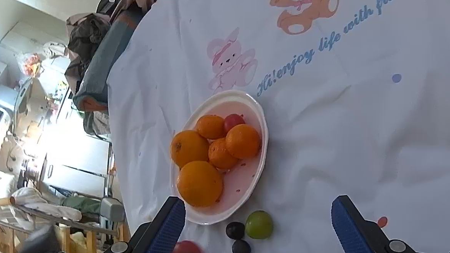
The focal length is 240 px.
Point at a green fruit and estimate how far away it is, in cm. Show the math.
Position in the image: (260, 224)
Endpoints: (259, 210), (259, 239)
Apparent size = 239 - 210 = 29 px
True size ≈ 3.2 cm
Depth = focal length * true size / apparent size = 240 * 3.2 / 29 = 26.5 cm
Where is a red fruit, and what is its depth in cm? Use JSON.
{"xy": [185, 248], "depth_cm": 21.3}
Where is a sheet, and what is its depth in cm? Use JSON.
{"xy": [417, 92], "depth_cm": 18.0}
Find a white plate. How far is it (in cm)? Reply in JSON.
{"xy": [240, 179], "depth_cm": 31.1}
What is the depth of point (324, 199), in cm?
22.1
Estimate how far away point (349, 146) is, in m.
0.218
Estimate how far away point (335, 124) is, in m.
0.235
